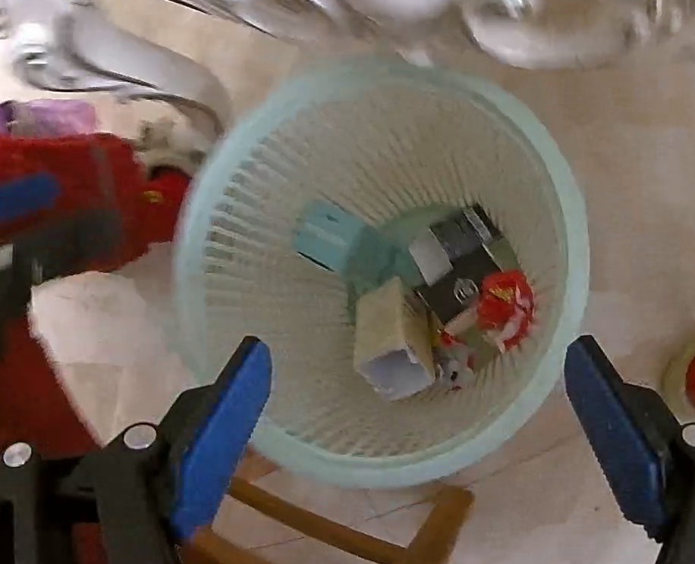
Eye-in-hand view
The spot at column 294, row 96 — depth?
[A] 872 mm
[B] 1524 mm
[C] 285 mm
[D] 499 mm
C

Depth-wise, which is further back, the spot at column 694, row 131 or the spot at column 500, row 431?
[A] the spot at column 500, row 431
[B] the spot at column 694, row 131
B

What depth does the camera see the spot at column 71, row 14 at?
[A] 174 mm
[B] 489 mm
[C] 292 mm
C

